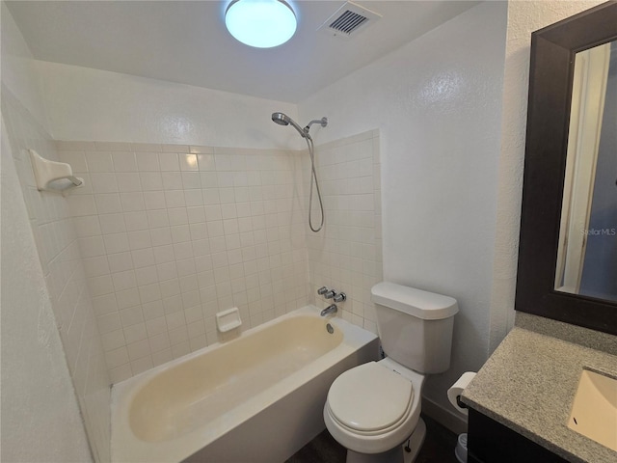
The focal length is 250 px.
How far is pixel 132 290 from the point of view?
1.59 m

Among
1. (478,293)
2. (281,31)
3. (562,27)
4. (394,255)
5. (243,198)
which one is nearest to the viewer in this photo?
(562,27)

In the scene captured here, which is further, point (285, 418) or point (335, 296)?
point (335, 296)

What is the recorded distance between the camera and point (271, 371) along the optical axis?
197cm

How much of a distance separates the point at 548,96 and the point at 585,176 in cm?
27

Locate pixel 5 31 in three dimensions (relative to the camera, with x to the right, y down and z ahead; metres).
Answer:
(-1.06, -0.70, 0.88)

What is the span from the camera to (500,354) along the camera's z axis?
82 centimetres

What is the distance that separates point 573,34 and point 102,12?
167cm

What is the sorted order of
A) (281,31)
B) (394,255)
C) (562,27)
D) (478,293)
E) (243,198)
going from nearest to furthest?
(562,27), (281,31), (478,293), (394,255), (243,198)

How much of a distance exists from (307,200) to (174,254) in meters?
1.11

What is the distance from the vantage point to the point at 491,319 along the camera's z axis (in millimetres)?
1030

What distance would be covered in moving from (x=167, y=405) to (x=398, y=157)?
215 centimetres

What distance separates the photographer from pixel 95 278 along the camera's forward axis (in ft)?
4.83

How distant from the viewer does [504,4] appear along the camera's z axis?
104 centimetres

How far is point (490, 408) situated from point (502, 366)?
20 cm

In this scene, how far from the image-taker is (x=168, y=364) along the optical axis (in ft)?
5.68

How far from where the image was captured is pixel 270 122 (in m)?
2.04

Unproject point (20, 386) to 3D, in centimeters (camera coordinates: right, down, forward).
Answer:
(-50, 27, 44)

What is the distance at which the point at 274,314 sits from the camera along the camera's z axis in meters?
2.20

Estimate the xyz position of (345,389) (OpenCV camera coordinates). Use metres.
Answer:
(0.19, 0.81, 1.29)

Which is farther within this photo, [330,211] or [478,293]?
[330,211]

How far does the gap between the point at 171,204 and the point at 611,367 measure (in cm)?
210

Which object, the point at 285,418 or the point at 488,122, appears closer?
the point at 488,122
